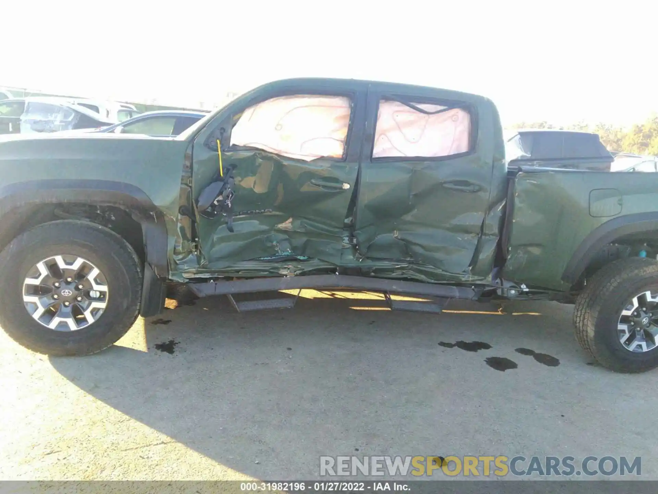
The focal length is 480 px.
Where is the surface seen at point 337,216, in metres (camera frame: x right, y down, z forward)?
(0.06, -0.22, 3.56)

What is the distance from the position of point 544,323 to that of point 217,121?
3.60 meters

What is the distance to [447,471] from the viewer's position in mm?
2541

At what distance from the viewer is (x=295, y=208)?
139 inches

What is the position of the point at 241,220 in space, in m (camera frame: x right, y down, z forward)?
(-0.63, -0.19, 3.46)

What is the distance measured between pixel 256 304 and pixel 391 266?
1.06 metres

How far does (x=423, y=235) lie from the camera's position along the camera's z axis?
366 cm

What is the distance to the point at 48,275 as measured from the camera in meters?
3.30

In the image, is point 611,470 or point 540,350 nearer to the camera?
point 611,470

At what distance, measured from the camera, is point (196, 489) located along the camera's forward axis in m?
2.29

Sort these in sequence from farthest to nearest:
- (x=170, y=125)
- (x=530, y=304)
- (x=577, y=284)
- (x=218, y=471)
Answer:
(x=170, y=125) > (x=530, y=304) > (x=577, y=284) > (x=218, y=471)

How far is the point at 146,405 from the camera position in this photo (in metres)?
2.92

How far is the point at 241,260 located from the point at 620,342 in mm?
2961

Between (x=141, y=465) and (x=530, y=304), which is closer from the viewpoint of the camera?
(x=141, y=465)

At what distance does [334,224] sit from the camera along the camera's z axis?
3.58 metres

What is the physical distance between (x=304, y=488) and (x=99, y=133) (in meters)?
3.09

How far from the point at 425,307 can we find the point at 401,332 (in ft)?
1.68

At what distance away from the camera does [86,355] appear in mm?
3412

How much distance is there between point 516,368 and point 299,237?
195cm

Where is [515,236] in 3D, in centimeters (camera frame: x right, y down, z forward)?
(141, -8, 364)

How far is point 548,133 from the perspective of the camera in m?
8.21

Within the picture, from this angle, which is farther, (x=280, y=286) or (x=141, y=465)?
(x=280, y=286)

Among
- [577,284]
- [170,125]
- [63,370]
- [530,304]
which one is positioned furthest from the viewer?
[170,125]
